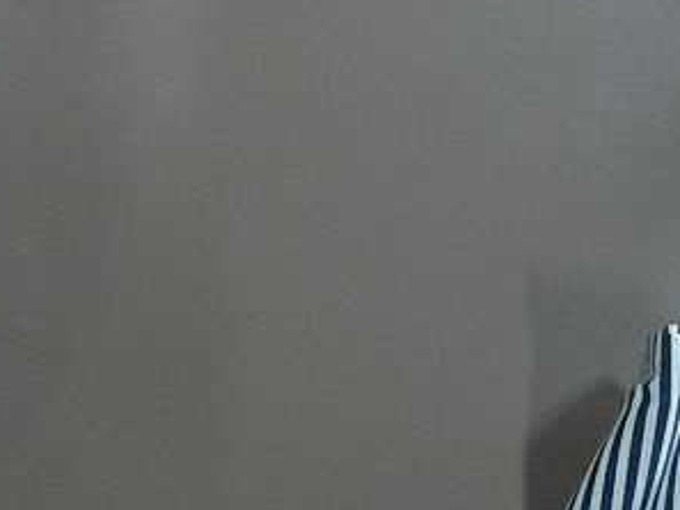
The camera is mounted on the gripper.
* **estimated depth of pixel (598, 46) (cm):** 40.2
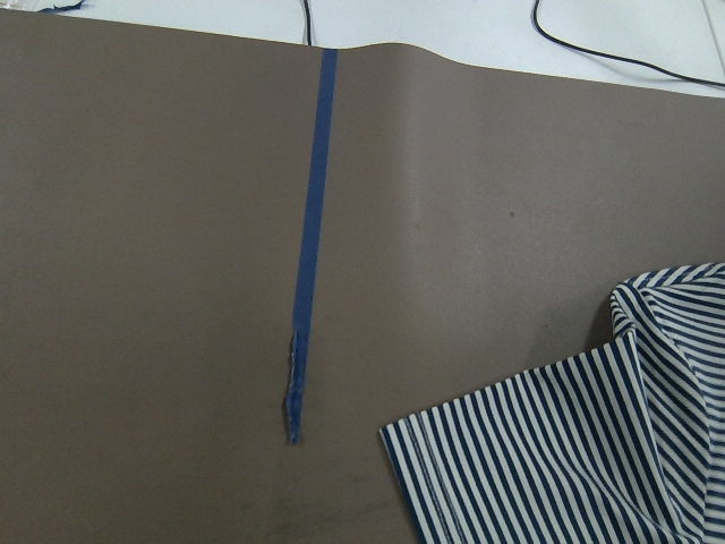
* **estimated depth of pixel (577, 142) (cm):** 35.2
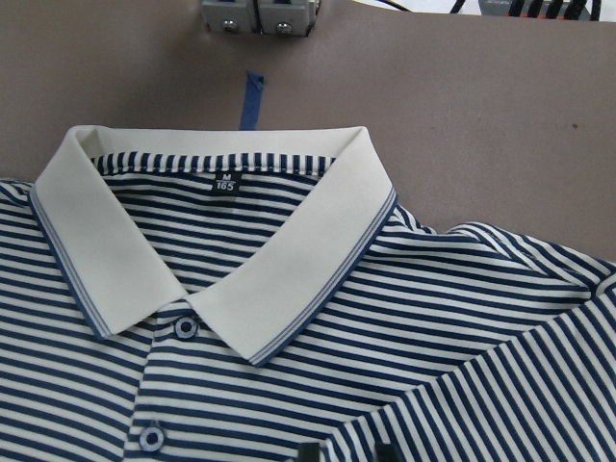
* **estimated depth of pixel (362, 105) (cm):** 26.2
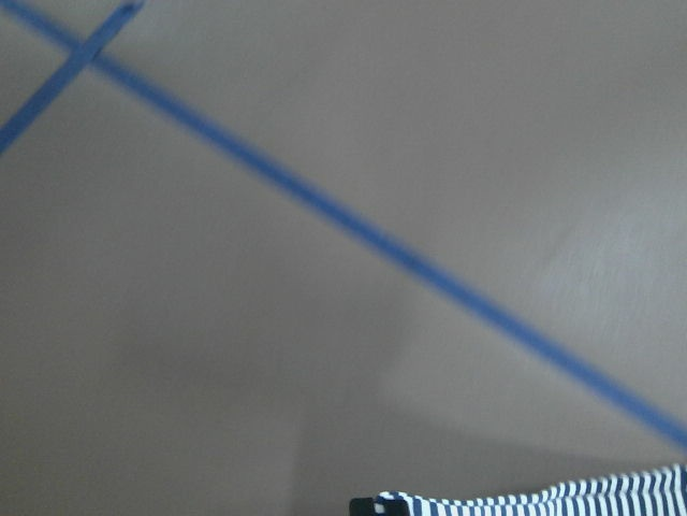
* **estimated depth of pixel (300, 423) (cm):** 22.8
